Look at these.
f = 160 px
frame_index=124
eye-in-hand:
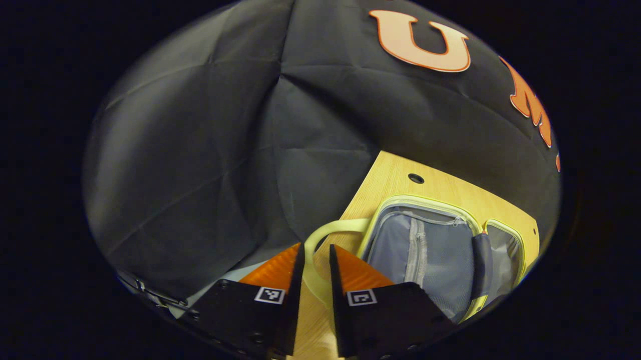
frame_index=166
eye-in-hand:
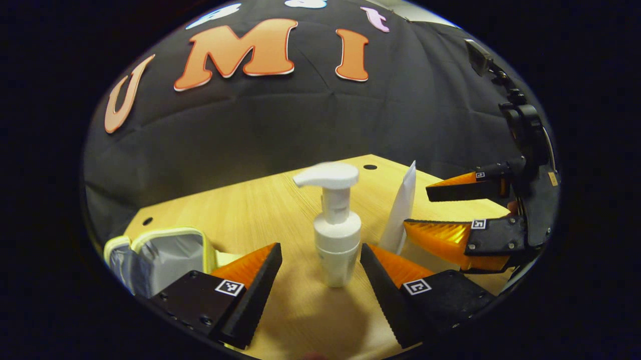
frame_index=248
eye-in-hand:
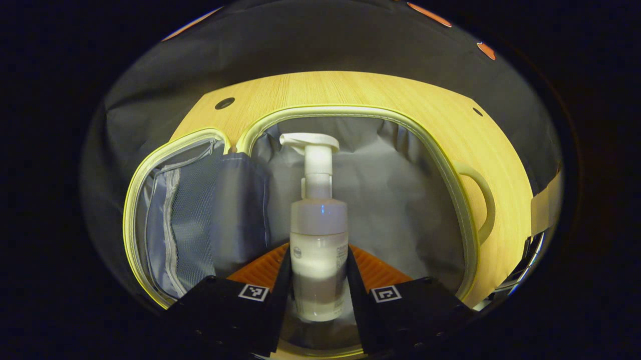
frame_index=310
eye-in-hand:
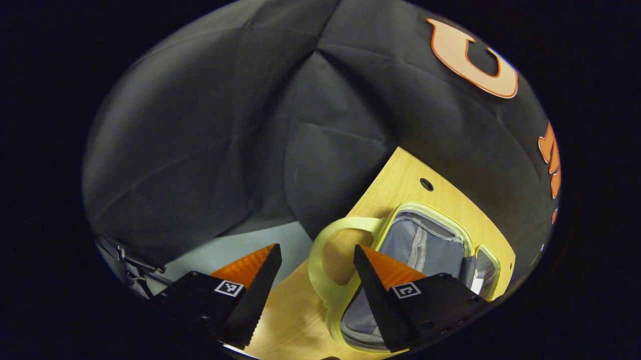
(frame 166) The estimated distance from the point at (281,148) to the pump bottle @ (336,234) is 52 cm.
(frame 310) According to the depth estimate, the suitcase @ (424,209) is 25 cm from the camera.
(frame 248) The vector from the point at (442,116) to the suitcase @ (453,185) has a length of 32 cm.
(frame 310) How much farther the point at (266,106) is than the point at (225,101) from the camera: 11 cm.
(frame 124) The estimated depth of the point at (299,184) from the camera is 67 cm.
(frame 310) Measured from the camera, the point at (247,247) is 96 cm away.
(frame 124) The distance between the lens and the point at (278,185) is 69 cm.
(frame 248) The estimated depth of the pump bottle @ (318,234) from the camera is 10 cm.
